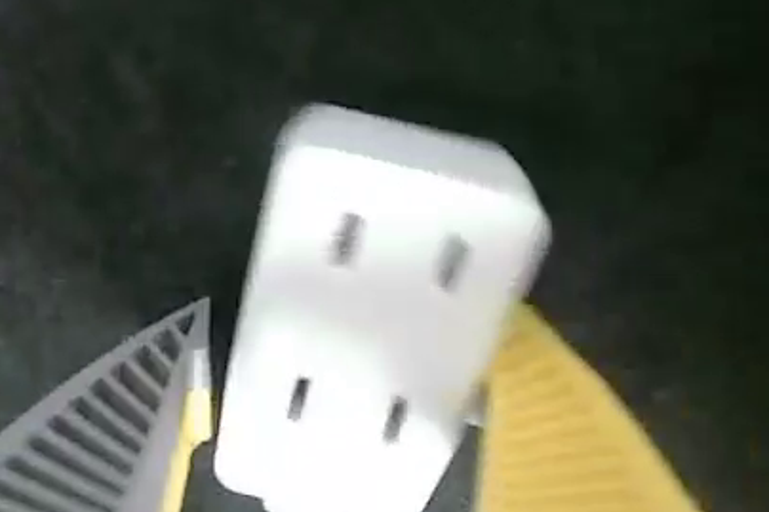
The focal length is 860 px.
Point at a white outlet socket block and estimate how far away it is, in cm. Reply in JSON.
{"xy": [402, 238], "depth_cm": 9.3}
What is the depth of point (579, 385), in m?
0.100
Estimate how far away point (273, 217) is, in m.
0.094
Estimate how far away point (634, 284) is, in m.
0.114
